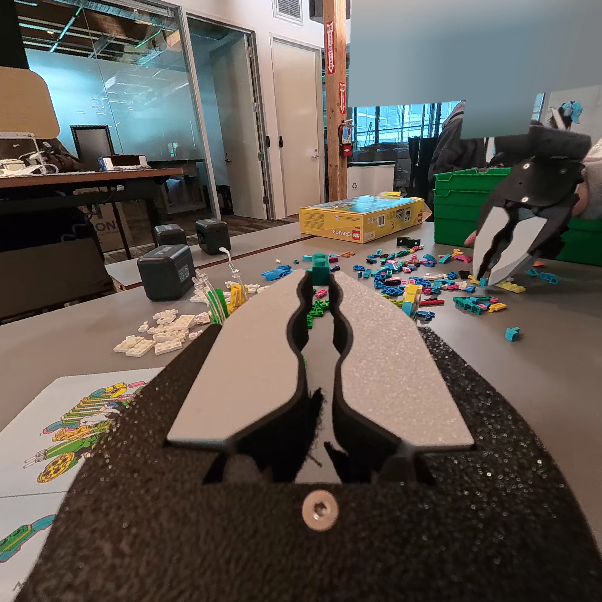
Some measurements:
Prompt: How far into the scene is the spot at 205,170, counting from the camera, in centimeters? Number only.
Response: 399.6

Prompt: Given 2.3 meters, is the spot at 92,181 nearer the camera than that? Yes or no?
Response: Yes

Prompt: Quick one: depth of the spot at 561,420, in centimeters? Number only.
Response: 19.5

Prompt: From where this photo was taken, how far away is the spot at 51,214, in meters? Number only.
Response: 1.452

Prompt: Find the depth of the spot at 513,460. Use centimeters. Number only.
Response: 5.9

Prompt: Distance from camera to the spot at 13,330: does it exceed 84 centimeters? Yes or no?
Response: No

